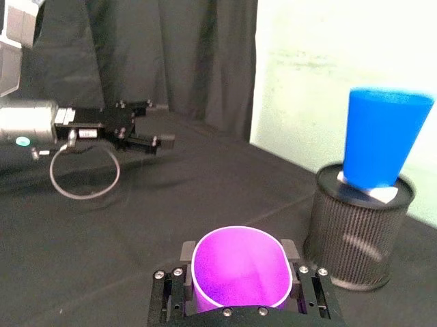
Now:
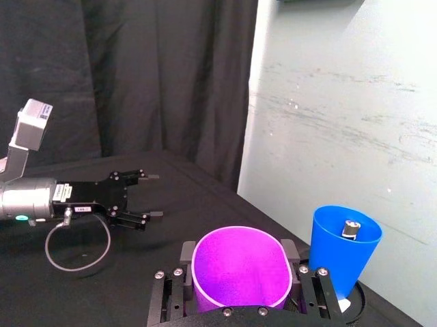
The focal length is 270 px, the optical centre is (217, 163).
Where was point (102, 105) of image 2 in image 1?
[104, 63]
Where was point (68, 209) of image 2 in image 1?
[72, 132]
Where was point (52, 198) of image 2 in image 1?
[54, 120]
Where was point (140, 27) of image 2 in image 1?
out of view
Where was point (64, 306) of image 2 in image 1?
[73, 232]
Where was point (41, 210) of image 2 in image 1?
[43, 134]
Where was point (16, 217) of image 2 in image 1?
[17, 140]
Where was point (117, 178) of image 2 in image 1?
[123, 106]
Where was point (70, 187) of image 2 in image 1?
[73, 111]
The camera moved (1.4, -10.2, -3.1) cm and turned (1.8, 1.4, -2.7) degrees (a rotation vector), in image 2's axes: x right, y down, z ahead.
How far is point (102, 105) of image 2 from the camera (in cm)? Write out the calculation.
In image 1: (104, 63)
Lens distortion: small
Without the rotation = (104, 63) rotated by (-1.8, -1.4, 2.7) degrees = (102, 66)
Parallax in y = 66 − 105 = -39 px
Pixels from centre = 66 − 163 = -97 px
Depth = (focal length × move down − pixels from centre × move ahead) / parallax = (270 × (-10.2) − (-97) × (-3.1)) / (-39) = (-2754 − 300.7) / (-39) = -3054.7 / (-39) = 78.3 cm
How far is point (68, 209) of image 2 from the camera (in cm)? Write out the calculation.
In image 1: (72, 132)
Lens distortion: small
Without the rotation = (72, 132) rotated by (-1.8, -1.4, 2.7) degrees = (65, 133)
Parallax in y = 133 − 209 = -76 px
Pixels from centre = 133 − 163 = -30 px
Depth = (focal length × move down − pixels from centre × move ahead) / parallax = (270 × (-10.2) − (-30) × (-3.1)) / (-76) = (-2754 − 93) / (-76) = -2847 / (-76) = 37.5 cm
